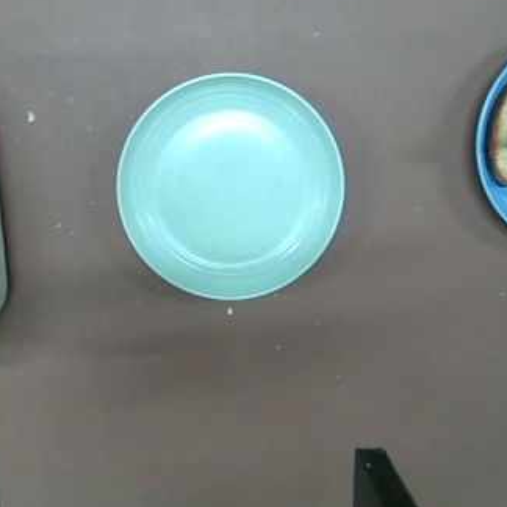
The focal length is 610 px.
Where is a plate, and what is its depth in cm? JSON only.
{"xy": [230, 171], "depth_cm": 54.5}
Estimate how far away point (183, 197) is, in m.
0.547
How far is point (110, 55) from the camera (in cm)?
53.4
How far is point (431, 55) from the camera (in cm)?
53.8
